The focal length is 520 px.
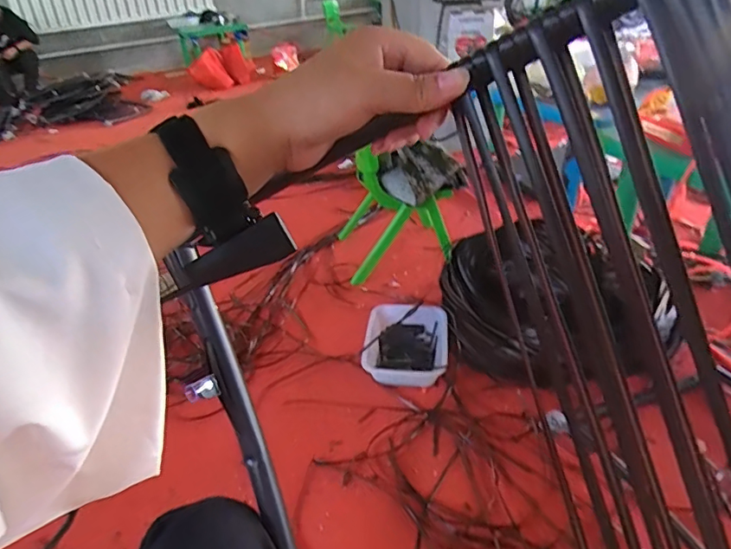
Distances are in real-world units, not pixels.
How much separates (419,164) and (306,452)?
0.88 meters

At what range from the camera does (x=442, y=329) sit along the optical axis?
1.42 metres

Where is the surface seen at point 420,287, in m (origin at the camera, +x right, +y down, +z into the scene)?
(0.175, 0.040, 1.675)

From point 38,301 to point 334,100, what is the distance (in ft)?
0.61

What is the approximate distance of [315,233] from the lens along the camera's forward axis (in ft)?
7.80

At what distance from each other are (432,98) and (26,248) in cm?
22.8

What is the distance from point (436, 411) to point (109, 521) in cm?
73.5

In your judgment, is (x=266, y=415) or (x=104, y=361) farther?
(x=266, y=415)

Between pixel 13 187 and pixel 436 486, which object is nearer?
pixel 13 187

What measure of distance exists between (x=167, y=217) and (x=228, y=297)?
4.569 ft

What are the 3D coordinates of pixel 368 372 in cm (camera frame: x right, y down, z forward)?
(0.7, 24.4, 129.0)

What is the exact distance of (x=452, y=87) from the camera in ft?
0.98

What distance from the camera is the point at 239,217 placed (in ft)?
1.05

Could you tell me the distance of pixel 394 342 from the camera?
1407mm

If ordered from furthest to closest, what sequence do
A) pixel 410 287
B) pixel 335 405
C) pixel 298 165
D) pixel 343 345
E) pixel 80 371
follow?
pixel 410 287
pixel 343 345
pixel 335 405
pixel 298 165
pixel 80 371

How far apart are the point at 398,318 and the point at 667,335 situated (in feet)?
2.05

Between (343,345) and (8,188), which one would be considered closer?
(8,188)

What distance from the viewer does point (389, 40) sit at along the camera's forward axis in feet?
1.00

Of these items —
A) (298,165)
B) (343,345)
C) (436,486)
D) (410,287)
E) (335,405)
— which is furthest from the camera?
(410,287)

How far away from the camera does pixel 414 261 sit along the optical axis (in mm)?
1746

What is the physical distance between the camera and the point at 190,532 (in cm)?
50.1

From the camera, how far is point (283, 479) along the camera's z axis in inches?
42.37

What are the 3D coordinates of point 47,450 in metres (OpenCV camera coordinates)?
(-0.160, 0.089, 0.249)
